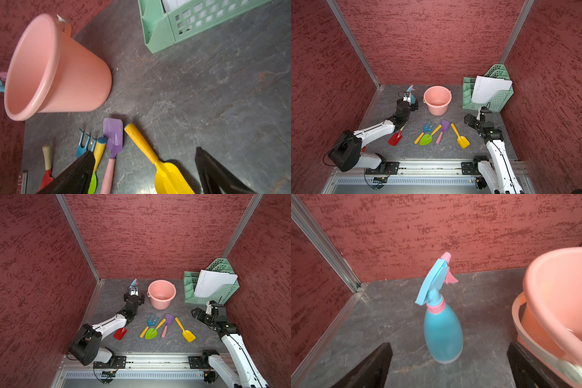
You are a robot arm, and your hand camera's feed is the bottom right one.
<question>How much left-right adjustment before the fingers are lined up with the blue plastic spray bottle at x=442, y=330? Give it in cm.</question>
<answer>Left: 1.2 cm.</answer>
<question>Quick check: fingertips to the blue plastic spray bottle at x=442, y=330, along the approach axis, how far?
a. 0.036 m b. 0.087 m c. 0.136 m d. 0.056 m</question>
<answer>b.</answer>
